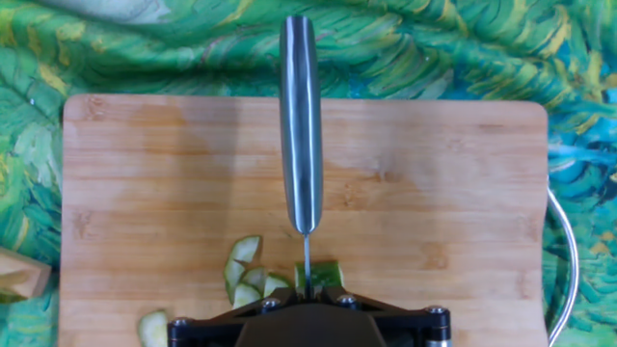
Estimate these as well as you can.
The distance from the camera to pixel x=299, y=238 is 11.9 in.
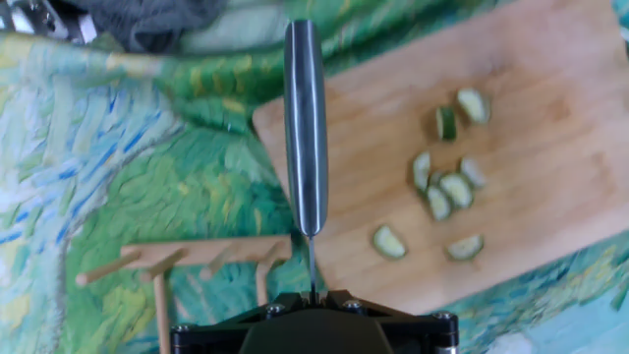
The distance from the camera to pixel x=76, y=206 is 16.7 in.
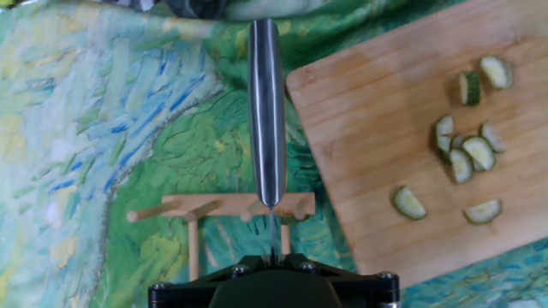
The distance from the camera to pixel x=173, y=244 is 16.1 in.
